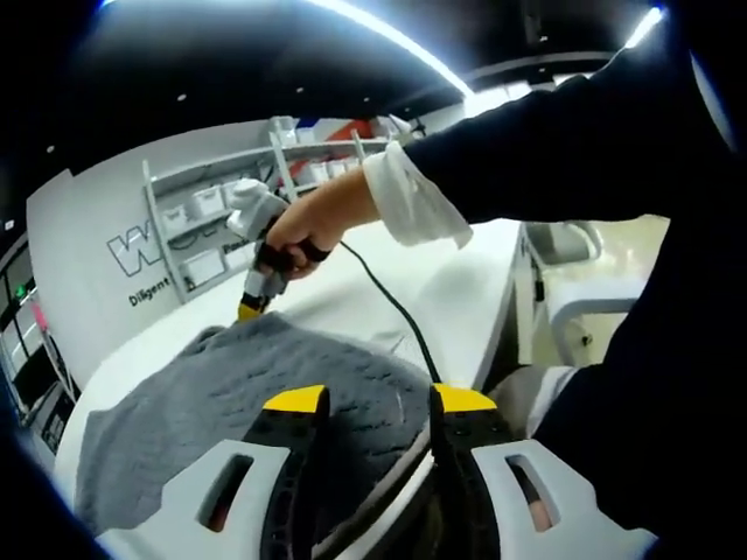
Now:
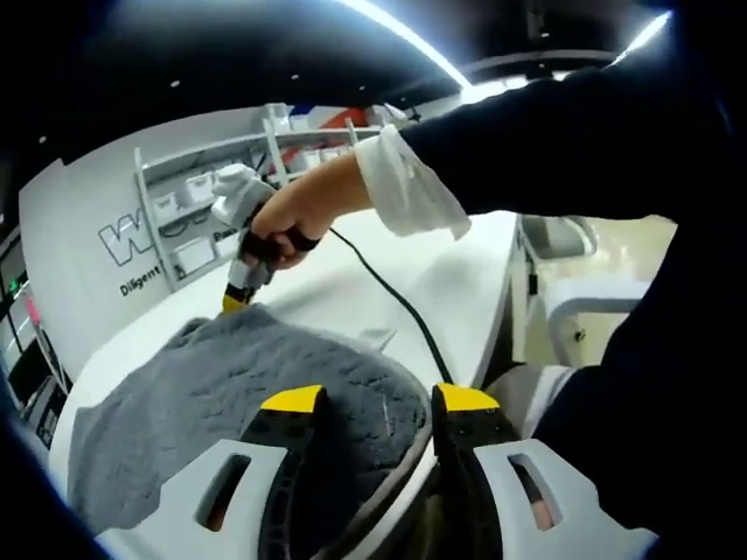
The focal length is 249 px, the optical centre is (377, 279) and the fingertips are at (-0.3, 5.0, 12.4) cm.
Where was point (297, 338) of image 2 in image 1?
[313, 342]
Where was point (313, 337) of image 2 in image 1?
[329, 341]
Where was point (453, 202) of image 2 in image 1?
[454, 213]
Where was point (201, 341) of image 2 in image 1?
[218, 347]
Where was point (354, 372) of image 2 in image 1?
[368, 369]
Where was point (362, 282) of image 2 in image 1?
[368, 293]
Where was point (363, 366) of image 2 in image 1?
[376, 365]
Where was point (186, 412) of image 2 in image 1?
[205, 411]
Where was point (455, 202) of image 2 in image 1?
[457, 213]
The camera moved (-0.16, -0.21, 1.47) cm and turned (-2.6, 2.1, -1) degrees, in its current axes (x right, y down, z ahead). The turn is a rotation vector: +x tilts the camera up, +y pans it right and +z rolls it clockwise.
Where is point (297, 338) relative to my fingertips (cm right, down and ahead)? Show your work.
Same point in image 1: (313, 342)
Lens distortion: small
Corrected for the turn = (313, 342) rotated by (2.6, -2.1, 1) degrees = (303, 329)
Shift in y = 329 - 338 = -9 px, too small to triangulate
Estimated depth ≈ 19.1 cm
Right of the camera ≈ -6.6 cm
Down from the camera ≈ 4.9 cm
From the fingertips = (right, down, depth) - fingertips = (-6.6, 4.9, 19.1) - (-0.3, 5.0, 12.4) = (-6.3, -0.1, 6.7) cm
Would the fingertips close on that exact spot? no
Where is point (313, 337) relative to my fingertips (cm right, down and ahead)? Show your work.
Same point in image 1: (329, 341)
Lens distortion: small
Corrected for the turn = (329, 341) rotated by (2.6, -2.1, 1) degrees = (319, 329)
Shift in y = 329 - 337 = -8 px, too small to triangulate
Estimated depth ≈ 18.8 cm
Right of the camera ≈ -5.1 cm
Down from the camera ≈ 4.6 cm
From the fingertips = (right, down, depth) - fingertips = (-5.1, 4.6, 18.8) - (-0.3, 5.0, 12.4) = (-4.8, -0.4, 6.4) cm
Would the fingertips close on that exact spot? no
